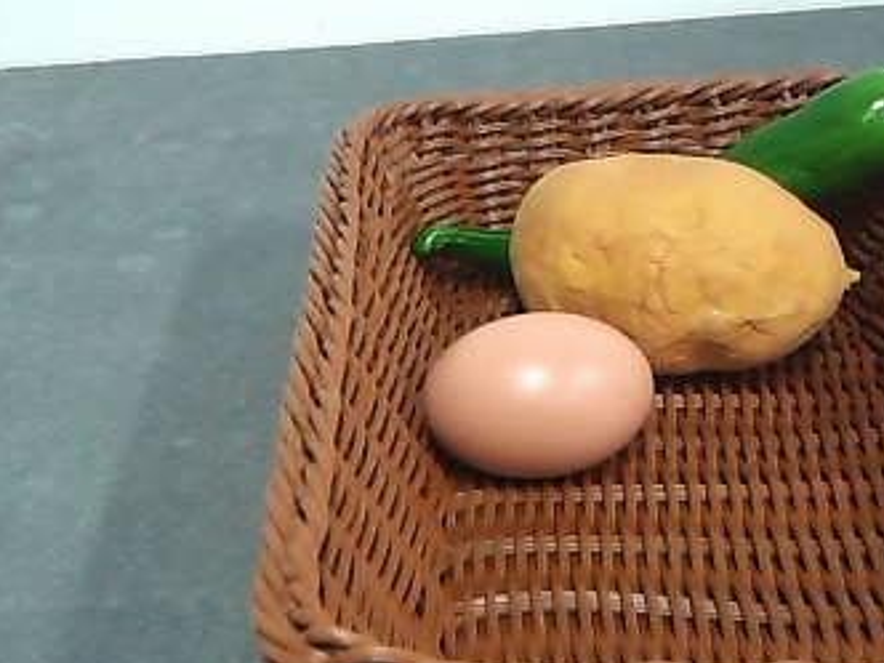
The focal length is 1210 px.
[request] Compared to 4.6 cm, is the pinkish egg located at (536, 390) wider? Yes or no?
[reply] Yes
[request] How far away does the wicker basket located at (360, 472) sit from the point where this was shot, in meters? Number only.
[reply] 0.271
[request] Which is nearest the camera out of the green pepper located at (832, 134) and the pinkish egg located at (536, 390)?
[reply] pinkish egg
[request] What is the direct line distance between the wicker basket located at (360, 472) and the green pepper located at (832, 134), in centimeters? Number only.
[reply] 20.0
